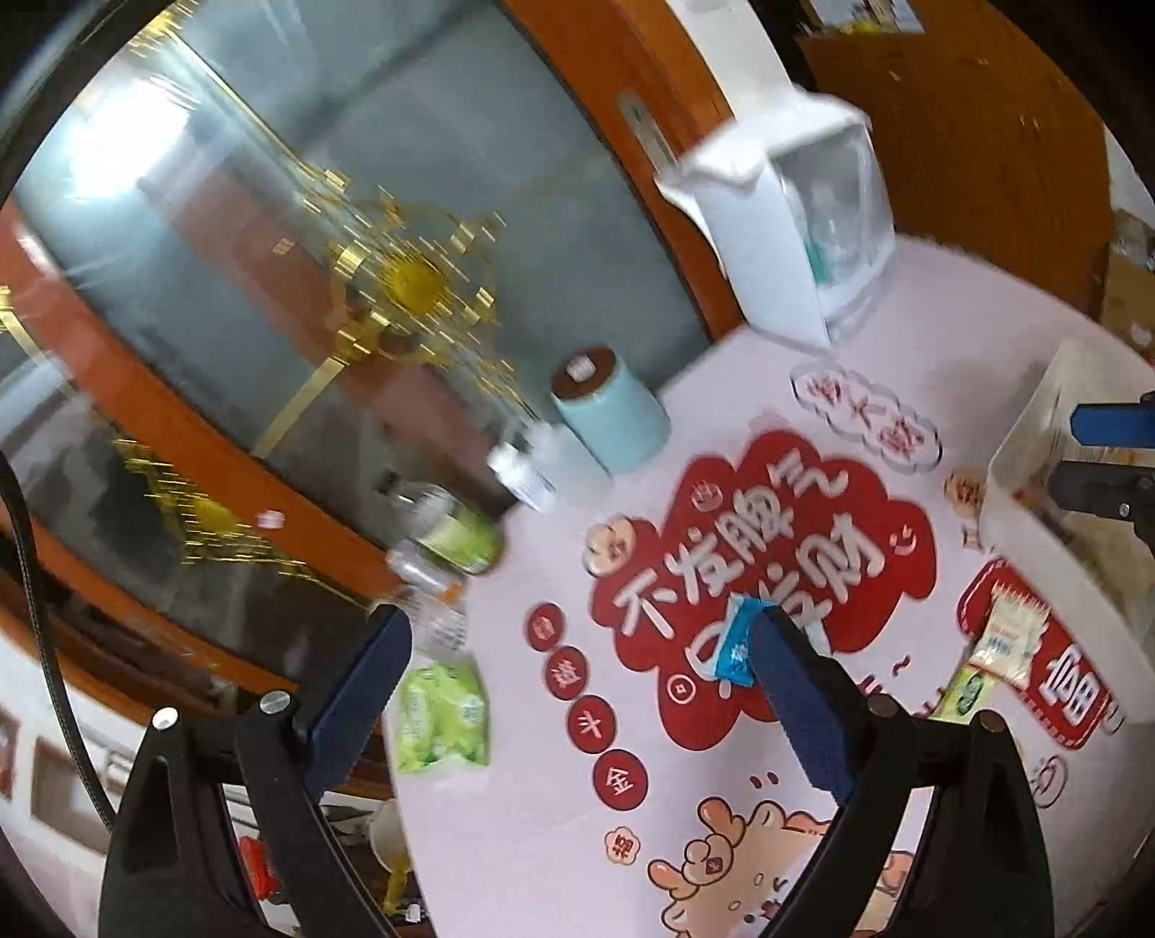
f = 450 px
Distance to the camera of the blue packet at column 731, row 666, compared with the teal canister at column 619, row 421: closer.
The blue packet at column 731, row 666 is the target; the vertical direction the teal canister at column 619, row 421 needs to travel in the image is down.
